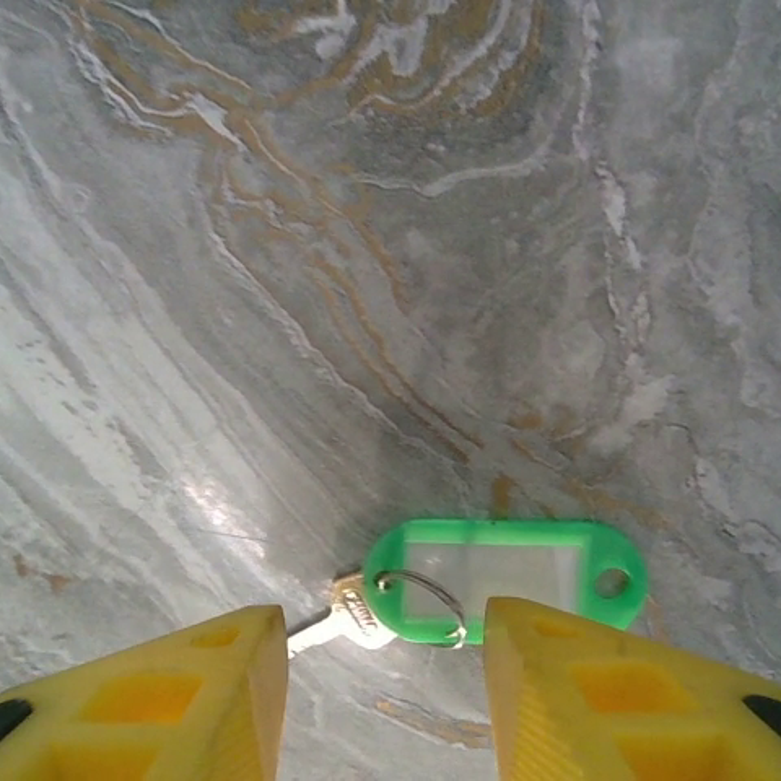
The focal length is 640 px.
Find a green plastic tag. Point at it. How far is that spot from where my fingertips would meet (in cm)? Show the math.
Where the fingertips would meet: pixel (386, 631), depth: about 9.3 cm
Green plastic tag: pixel (508, 573), depth: about 11.2 cm
Forward = object depth - fingertip depth = 11.2 - 9.3 = 1.9 cm
Right of the fingertips: about 2.2 cm
Down from the fingertips: about -0.3 cm
Total distance = sqrt(forward^2 + right^2 + down^2) = sqrt(1.9^2 + 2.2^2 + (-0.3)^2) = 2.9 cm
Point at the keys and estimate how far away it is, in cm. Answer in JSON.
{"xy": [355, 622], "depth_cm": 11.7}
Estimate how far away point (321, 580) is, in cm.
11.7
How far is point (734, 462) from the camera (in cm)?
10.5
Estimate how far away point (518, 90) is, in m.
0.098
